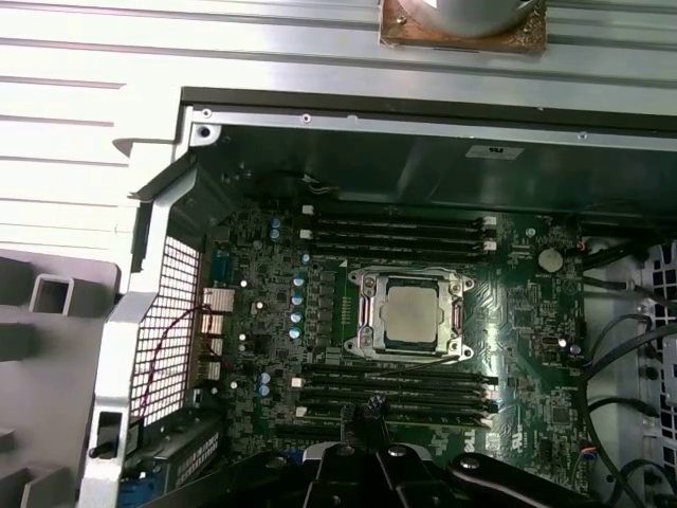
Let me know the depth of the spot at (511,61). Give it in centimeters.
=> around 39.1 centimetres
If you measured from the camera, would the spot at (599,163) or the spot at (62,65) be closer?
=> the spot at (599,163)
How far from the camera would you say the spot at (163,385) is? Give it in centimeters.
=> around 25.9 centimetres
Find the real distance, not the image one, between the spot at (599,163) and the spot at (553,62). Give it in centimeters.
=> around 21.0 centimetres
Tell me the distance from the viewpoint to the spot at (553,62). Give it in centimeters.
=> around 38.9 centimetres
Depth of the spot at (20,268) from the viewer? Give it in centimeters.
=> around 35.2 centimetres
